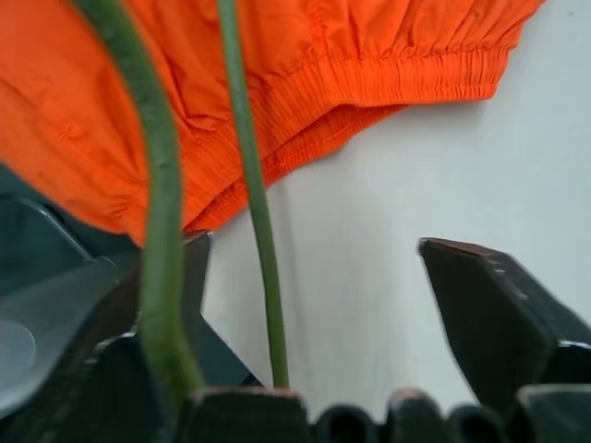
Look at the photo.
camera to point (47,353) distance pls Estimated at 28.4 cm.
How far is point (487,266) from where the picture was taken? Depth: 7.3 cm.
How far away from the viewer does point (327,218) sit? About 18.3 cm.
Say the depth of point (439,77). Roughly 15.5 cm from the viewpoint.
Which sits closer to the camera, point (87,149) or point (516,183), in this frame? Point (87,149) is nearer.
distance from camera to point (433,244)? Somewhere near 9.7 cm.
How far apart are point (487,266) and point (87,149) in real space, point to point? Just about 14.1 cm.
